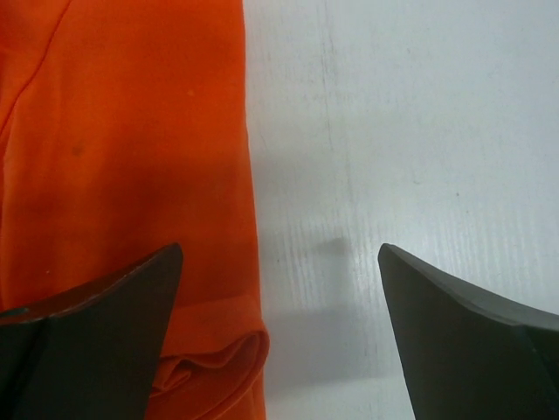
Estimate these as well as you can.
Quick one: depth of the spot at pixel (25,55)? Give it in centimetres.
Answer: It's about 15.1 cm away.
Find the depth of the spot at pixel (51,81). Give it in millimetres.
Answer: I'd say 154 mm.
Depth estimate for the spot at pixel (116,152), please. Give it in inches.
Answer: 6.2 in from the camera.
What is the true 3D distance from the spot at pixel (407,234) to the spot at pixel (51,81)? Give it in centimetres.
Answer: About 19.5 cm.
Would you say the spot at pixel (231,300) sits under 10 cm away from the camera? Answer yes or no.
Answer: no
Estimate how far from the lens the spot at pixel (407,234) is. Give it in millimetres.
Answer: The spot at pixel (407,234) sits about 193 mm away.
